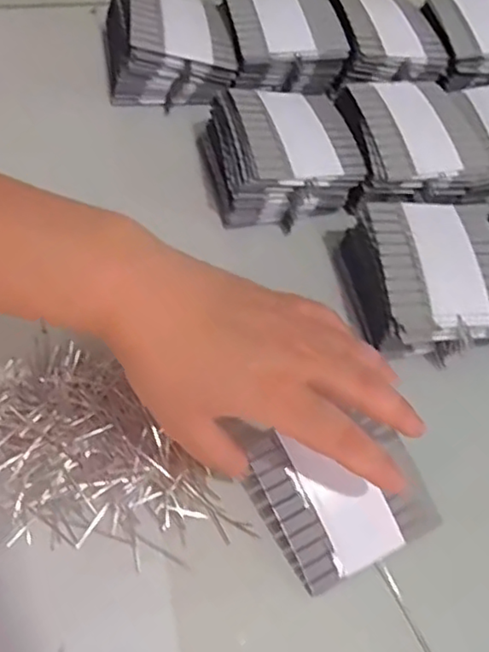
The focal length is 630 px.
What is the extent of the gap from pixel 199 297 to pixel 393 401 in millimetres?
111

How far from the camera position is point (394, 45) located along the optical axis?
1.498ft

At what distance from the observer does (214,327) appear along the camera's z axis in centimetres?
26.2

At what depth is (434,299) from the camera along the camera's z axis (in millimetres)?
361

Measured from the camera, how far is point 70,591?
0.986ft

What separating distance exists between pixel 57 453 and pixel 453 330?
226mm

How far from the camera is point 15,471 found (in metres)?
0.318

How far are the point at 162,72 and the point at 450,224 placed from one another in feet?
0.734

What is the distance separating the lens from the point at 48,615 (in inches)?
11.61

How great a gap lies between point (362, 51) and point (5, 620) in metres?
0.418

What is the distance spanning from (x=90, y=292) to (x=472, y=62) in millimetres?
364

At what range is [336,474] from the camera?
0.328 m

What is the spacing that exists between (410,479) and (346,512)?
0.130 feet

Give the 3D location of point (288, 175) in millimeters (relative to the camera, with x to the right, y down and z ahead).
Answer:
(27, -94, 392)

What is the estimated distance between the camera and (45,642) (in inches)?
11.42

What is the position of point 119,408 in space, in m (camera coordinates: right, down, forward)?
(-0.068, 0.044, 0.340)

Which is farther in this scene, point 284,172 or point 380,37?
point 380,37

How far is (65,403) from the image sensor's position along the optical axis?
0.336m

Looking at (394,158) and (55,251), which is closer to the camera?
(55,251)

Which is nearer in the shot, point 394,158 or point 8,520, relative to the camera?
point 8,520

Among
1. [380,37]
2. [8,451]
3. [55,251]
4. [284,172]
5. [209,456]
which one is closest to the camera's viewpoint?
[55,251]

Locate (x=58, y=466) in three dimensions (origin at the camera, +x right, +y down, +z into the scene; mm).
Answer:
(-95, 72, 321)

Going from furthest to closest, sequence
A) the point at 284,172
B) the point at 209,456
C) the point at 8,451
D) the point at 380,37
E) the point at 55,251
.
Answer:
1. the point at 380,37
2. the point at 284,172
3. the point at 8,451
4. the point at 209,456
5. the point at 55,251
